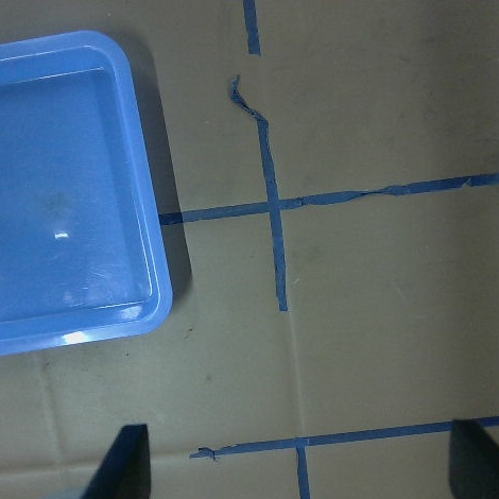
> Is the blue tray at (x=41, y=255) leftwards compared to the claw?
yep
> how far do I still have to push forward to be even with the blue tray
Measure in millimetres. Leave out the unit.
312
